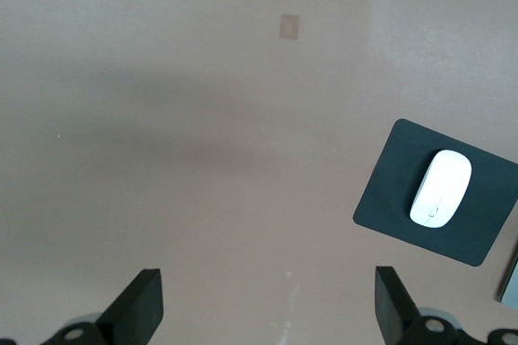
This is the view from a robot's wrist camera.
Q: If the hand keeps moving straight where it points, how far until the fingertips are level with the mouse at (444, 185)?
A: 12 in.
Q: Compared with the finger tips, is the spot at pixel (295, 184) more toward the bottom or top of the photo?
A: Top.
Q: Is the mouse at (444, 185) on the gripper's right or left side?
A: Right.
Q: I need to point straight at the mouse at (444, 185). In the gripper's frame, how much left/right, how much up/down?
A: Right by 8 in; down by 1 in.
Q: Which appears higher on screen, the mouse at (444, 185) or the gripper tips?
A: The mouse at (444, 185).
